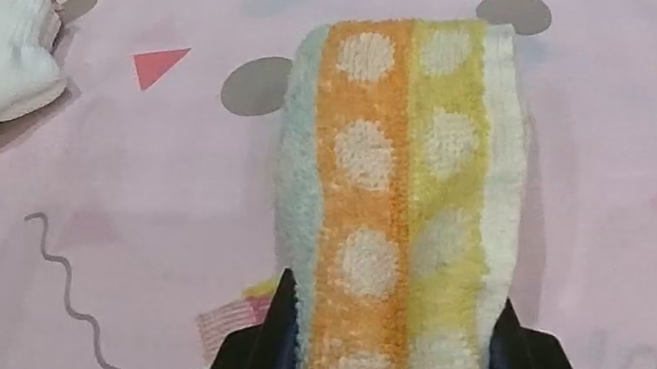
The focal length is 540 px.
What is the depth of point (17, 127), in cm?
18.4
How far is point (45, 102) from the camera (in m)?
0.18
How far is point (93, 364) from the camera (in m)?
0.12
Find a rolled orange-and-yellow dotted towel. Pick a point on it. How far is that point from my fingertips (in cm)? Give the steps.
Where the fingertips would meet: pixel (393, 290), depth ≈ 12.9 cm
Rolled orange-and-yellow dotted towel: pixel (398, 170), depth ≈ 11.2 cm
Forward = object depth - fingertip depth = 11.2 - 12.9 = -1.7 cm
Right of the fingertips ≈ 0.1 cm
Down from the fingertips ≈ -3.1 cm
Total distance = sqrt(forward^2 + right^2 + down^2) = sqrt((-1.7)^2 + 0.1^2 + (-3.1)^2) = 3.5 cm
